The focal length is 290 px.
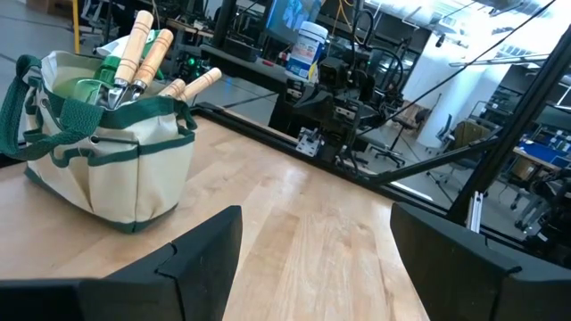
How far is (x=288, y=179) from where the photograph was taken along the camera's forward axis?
0.605 metres

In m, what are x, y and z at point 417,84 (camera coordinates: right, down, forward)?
(2.351, -1.435, 5.193)

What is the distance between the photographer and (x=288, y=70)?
113.6 cm

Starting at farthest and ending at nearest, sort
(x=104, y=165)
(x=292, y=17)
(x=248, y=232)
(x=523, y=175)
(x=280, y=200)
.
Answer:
(x=523, y=175) → (x=292, y=17) → (x=280, y=200) → (x=248, y=232) → (x=104, y=165)

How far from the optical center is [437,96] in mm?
5224

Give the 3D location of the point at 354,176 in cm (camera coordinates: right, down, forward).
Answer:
(17.0, 3.4, 73.5)

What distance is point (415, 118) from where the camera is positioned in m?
5.436

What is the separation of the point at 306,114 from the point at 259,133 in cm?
23.0

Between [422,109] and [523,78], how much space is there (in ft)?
5.146

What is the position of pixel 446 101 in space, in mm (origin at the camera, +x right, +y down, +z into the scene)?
(2876, -1132, 5202)

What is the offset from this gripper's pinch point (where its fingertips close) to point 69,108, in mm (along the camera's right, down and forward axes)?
(-174, -61, 105)

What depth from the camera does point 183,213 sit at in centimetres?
37.7

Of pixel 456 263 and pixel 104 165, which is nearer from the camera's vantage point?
pixel 456 263

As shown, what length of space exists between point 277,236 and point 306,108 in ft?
0.880

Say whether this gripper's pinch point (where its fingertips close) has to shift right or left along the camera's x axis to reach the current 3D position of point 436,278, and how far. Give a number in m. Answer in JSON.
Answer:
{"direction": "right", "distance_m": 0.031}

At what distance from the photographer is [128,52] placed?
0.313 meters

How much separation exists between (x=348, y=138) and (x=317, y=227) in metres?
0.306

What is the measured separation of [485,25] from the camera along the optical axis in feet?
15.156

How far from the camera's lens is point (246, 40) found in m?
1.103

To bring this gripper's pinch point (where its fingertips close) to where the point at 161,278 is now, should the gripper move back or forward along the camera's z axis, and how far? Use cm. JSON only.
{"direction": "back", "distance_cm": 5.2}

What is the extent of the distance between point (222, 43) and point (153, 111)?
36.47 inches

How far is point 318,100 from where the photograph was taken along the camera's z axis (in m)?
0.571

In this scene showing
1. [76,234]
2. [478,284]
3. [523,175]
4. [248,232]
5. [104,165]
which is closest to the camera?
[478,284]

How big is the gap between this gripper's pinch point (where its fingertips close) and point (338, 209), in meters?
0.471

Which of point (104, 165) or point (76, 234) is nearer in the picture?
point (104, 165)

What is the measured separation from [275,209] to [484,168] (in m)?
0.528

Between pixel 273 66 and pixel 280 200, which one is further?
pixel 273 66
